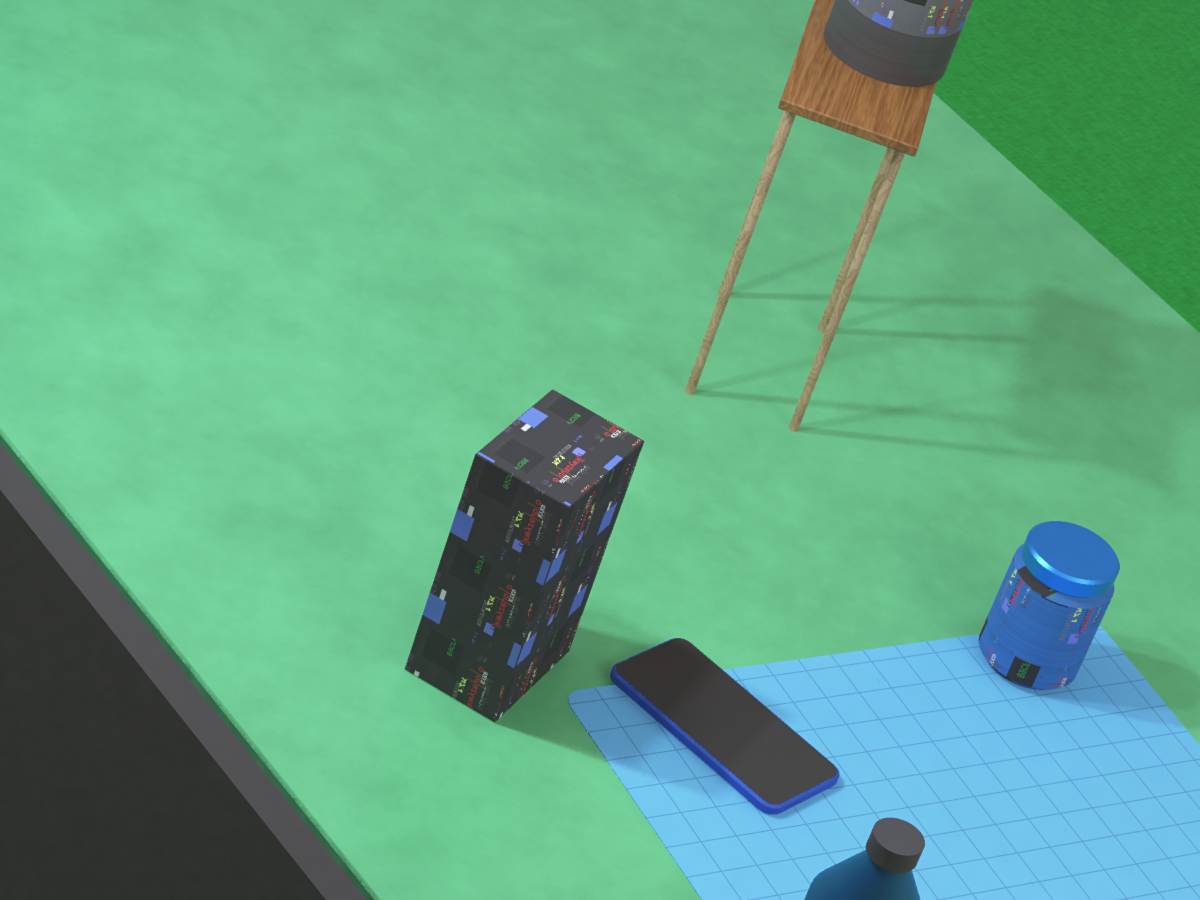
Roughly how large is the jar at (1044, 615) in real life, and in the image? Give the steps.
Real size ≈ 11.2 cm
Opposite edges: (1015, 683), (1084, 527)
Apparent size = √((1084 − 1015)² + (683 − 527)²) = 171 px
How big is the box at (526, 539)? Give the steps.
Real size ≈ 19.8 cm
Opposite edges: (467, 705), (575, 403)
Apparent size = √((575 − 467)² + (705 − 403)²) = 321 px
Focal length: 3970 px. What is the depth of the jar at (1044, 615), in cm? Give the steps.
Distance from the camera = focal length × real size ÷ apparent size = 3970 × 11.2 ÷ 171 = 260.0 cm
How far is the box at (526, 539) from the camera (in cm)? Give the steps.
Distance from the camera = focal length × real size ÷ apparent size = 3970 × 19.8 ÷ 321 = 244.9 cm
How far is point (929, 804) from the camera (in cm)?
249.2
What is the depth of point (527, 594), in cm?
238.2
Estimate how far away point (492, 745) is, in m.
2.420
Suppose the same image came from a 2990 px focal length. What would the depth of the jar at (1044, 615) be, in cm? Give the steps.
Distance from the camera = focal length × real size ÷ apparent size = 2990 × 11.2 ÷ 171 = 195.8 cm
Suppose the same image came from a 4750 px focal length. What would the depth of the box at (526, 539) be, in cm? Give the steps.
Distance from the camera = focal length × real size ÷ apparent size = 4750 × 19.8 ÷ 321 = 293.0 cm
